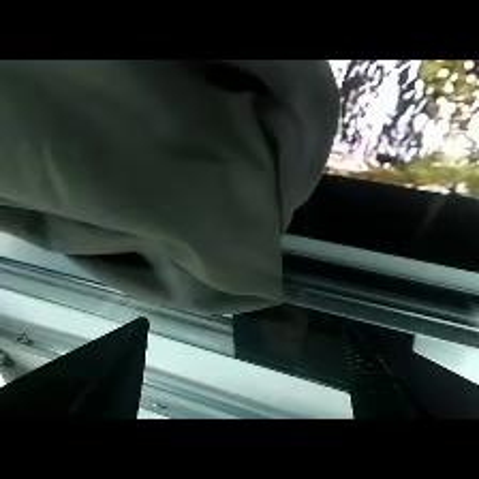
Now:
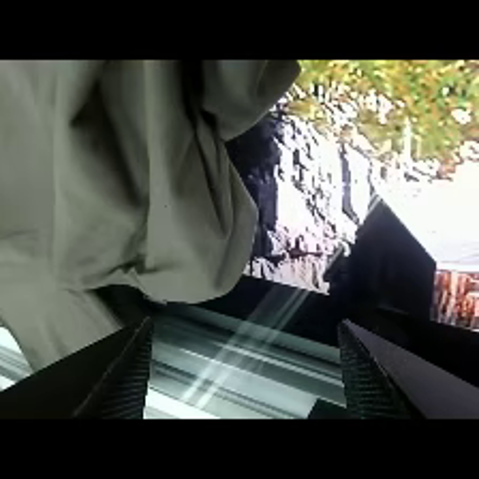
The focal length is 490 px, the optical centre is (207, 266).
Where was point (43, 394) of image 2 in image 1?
on the gripper
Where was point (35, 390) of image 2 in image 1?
on the gripper
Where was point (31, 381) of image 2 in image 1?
on the gripper
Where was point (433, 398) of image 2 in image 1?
on the gripper
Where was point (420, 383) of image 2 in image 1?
on the gripper
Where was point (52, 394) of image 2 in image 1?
on the gripper
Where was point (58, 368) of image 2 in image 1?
on the gripper
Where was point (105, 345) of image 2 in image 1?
on the gripper
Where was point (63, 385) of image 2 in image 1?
on the gripper
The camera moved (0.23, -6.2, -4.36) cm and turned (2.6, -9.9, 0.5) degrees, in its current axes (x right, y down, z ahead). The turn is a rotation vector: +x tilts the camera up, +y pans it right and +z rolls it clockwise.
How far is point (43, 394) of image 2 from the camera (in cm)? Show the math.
In image 1: it moves with the camera, so can't triangulate
Depth ≈ 11.3 cm
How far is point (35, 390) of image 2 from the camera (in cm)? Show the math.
In image 1: it moves with the camera, so can't triangulate
Depth ≈ 11.4 cm
